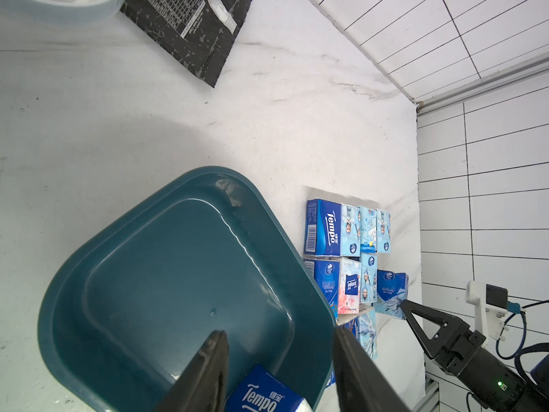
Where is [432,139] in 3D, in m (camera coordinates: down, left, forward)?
(-0.177, -0.448, 0.658)

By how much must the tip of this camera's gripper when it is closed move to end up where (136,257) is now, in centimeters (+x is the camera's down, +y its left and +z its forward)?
(-1.0, 11.7, 10.0)

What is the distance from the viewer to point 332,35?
1.351 ft

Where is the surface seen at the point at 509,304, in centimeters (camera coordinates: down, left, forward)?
(13.7, -35.1, 34.4)

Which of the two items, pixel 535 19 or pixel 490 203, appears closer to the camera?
pixel 535 19

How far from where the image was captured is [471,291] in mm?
341

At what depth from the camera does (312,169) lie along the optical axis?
35.5 centimetres

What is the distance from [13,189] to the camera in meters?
0.15

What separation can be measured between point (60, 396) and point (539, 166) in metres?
0.84

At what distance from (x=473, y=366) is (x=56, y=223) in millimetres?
475

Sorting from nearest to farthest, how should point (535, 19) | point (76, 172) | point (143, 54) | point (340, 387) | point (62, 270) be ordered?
point (340, 387) < point (62, 270) < point (76, 172) < point (143, 54) < point (535, 19)

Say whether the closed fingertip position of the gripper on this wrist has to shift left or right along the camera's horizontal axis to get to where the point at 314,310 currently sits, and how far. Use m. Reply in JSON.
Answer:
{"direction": "right", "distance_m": 0.046}

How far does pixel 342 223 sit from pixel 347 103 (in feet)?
0.72

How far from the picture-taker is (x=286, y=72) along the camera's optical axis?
33.0 cm

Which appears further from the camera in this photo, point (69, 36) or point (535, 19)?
point (535, 19)

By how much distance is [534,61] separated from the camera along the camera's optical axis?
520 mm

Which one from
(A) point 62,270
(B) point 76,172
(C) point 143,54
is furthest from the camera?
(C) point 143,54

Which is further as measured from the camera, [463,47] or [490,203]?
[490,203]

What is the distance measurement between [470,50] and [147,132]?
0.68 meters

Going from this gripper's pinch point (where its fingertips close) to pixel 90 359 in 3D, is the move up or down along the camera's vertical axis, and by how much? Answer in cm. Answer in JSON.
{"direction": "down", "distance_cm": 4.3}

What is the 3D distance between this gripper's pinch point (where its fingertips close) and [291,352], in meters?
0.22

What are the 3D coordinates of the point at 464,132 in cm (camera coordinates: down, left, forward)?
(-18.1, -49.9, 60.8)

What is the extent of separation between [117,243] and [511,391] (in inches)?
18.41

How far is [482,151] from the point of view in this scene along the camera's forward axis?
57.9 centimetres

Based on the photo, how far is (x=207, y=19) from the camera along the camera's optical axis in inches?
9.55

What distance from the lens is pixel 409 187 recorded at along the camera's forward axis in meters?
0.59

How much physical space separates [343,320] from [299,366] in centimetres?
10.9
